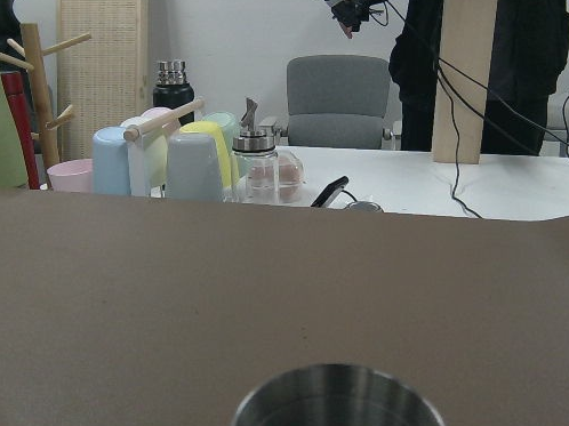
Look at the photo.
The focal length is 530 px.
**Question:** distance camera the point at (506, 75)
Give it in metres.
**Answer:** About 1.327 m.

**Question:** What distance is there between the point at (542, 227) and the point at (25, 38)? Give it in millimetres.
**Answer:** Close to 739 mm.

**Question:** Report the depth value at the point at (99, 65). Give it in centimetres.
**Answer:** Close to 224.1 cm.

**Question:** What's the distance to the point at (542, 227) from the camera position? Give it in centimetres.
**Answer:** 51.7 cm from the camera.

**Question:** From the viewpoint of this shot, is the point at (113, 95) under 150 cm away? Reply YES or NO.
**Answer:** NO

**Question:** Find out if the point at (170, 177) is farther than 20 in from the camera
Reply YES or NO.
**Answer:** YES

